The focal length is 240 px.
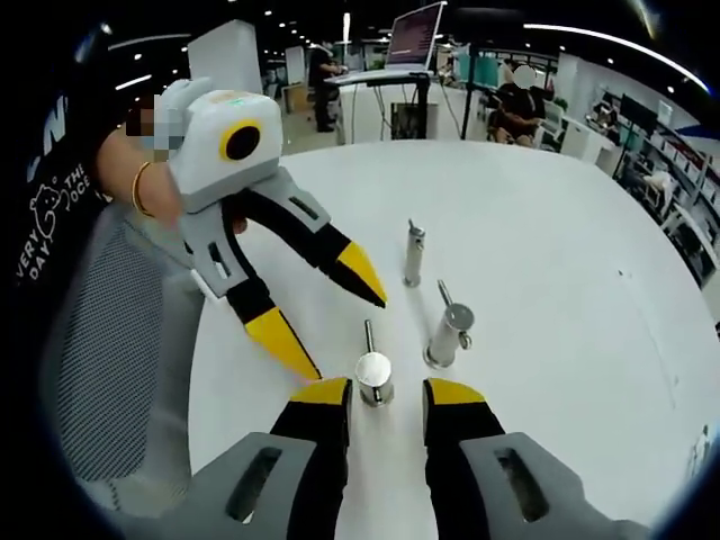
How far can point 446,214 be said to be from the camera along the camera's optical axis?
12.10 inches

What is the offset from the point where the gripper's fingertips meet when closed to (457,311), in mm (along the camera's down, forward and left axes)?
(-40, 13, -46)

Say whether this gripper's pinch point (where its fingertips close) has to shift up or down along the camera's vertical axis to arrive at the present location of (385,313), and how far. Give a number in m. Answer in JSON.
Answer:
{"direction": "up", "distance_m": 0.027}

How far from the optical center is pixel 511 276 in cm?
23.6

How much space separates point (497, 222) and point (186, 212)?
0.347 metres

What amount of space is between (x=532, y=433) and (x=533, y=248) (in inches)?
8.95

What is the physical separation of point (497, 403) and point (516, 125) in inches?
94.67

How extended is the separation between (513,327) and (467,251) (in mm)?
105

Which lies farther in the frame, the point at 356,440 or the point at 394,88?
the point at 394,88

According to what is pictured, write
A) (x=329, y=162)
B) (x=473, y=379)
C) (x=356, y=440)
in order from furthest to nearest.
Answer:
(x=329, y=162) → (x=473, y=379) → (x=356, y=440)

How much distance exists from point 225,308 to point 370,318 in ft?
0.516

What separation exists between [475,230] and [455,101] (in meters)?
1.946

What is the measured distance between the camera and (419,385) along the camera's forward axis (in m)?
0.170

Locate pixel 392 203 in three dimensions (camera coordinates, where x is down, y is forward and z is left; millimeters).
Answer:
(-102, 328, -24)

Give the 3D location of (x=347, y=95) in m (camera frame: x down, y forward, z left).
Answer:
(-1.444, 1.508, 0.226)

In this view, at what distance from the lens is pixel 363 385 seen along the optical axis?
0.382 feet

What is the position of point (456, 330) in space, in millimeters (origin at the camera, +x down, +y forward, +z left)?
(32, 131, -47)

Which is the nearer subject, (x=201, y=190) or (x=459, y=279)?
(x=201, y=190)

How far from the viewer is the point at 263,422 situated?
0.148m

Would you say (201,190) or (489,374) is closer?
(201,190)

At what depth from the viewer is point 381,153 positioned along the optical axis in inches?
17.86

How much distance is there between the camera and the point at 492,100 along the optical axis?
168.0cm

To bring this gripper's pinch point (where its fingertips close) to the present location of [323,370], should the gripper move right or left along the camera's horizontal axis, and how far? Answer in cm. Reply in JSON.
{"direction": "left", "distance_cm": 4.6}

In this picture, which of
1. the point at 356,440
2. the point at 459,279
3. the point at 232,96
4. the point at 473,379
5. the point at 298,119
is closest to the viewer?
the point at 232,96

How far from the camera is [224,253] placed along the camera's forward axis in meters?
0.118

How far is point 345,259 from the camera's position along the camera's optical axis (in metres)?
0.154

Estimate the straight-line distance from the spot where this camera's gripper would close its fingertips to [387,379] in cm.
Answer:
1.3
